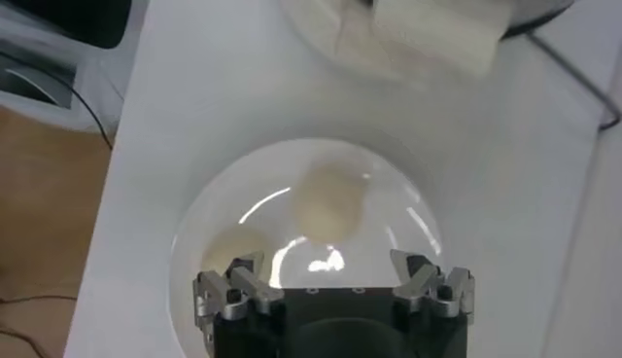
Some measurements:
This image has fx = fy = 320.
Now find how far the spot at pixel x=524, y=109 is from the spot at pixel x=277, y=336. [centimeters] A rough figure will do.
about 44 centimeters
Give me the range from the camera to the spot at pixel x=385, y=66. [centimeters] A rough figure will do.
about 38 centimeters
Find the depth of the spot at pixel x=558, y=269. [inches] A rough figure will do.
about 17 inches
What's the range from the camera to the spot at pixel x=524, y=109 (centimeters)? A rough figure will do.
about 42 centimeters
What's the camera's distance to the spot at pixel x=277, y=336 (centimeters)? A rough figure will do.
about 14 centimeters
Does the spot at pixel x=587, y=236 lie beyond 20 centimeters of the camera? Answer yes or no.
yes
